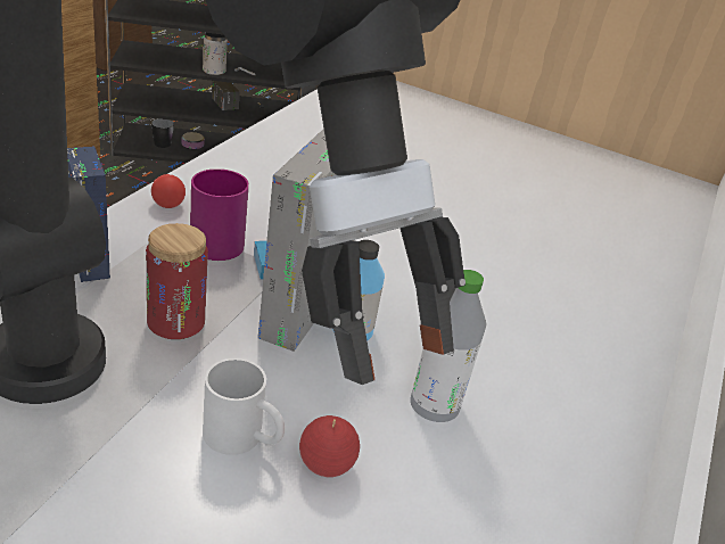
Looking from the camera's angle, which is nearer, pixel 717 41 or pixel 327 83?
pixel 327 83

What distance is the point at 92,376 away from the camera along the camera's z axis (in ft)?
3.064

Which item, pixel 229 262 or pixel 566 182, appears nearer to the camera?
pixel 229 262

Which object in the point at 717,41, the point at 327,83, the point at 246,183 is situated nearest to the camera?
the point at 327,83

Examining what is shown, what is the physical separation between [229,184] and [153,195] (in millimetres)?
150

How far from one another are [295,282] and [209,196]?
0.766 ft

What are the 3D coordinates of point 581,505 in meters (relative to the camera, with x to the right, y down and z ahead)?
(0.257, 0.275, 0.907)

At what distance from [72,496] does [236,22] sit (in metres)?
0.588

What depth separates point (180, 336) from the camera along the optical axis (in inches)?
40.34

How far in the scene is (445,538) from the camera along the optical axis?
84.1 cm

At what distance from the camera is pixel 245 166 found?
145.7cm

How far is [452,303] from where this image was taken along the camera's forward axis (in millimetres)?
903

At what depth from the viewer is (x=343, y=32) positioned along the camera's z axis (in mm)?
406

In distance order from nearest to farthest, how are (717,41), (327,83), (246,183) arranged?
(327,83)
(246,183)
(717,41)

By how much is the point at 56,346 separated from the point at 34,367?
0.122 feet

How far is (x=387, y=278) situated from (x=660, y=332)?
439 millimetres

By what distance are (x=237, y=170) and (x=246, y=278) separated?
0.343 metres

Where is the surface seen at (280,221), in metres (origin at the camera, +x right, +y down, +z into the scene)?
(-0.101, -0.062, 0.947)

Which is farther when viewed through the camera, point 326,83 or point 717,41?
point 717,41

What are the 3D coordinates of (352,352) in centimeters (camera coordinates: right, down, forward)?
(-0.6, 4.8, 46.0)

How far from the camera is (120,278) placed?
3.686 ft

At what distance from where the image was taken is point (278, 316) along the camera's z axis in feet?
3.374

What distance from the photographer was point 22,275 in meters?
0.802
